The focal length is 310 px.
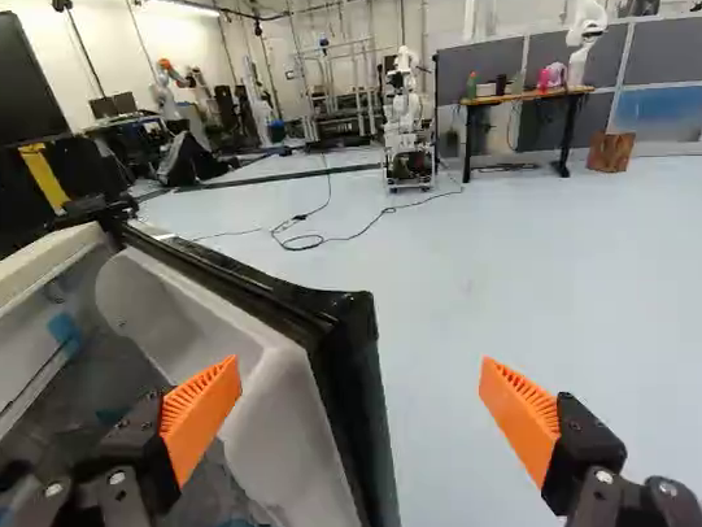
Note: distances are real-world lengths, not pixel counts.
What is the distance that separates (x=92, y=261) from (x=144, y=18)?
805.2 cm

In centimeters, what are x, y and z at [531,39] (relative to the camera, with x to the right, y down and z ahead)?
(166.4, -204.8, 295.7)

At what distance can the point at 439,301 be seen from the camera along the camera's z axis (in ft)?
4.915

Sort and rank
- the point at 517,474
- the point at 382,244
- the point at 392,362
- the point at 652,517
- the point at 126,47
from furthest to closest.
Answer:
the point at 126,47, the point at 382,244, the point at 392,362, the point at 517,474, the point at 652,517

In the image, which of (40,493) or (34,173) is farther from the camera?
(34,173)

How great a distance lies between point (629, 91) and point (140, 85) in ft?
24.697

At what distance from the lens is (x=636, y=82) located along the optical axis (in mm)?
2843

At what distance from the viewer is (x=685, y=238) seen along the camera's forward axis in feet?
5.555

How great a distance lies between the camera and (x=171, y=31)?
6689 mm

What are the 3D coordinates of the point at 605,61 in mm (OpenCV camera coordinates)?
(2311, -1826, 2848)

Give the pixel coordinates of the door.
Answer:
(343, 347)

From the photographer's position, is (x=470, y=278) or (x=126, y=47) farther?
(x=126, y=47)

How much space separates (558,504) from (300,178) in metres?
4.513

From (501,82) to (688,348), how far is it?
2.799 m

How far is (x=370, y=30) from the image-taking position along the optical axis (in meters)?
6.684

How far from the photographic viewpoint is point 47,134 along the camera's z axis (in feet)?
10.129

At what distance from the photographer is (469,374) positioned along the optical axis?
3.537 ft

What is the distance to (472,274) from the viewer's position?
1.669 m
